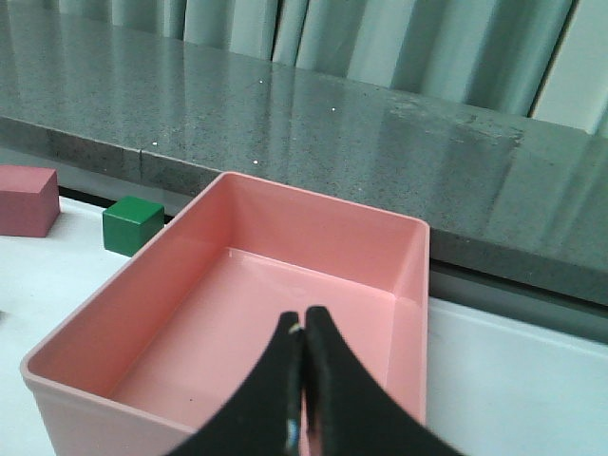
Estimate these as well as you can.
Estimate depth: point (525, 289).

0.538 m

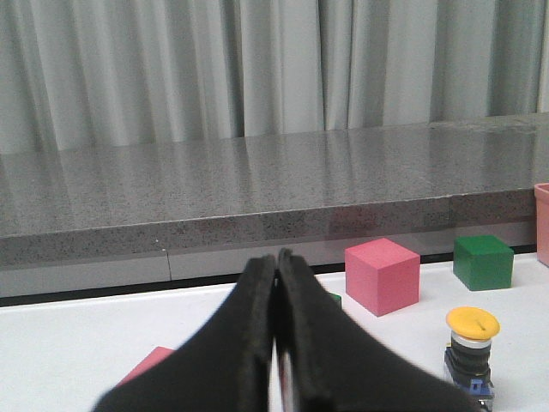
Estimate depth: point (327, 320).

0.079 m

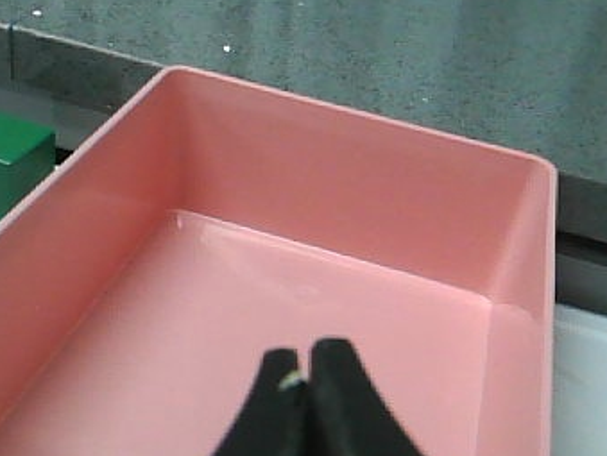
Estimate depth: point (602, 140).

0.560 m

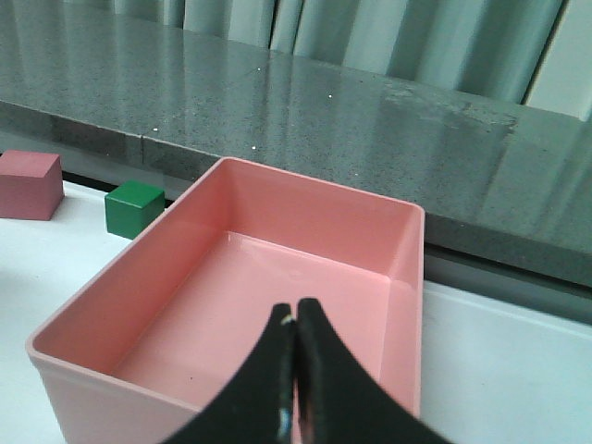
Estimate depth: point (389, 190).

0.551 m

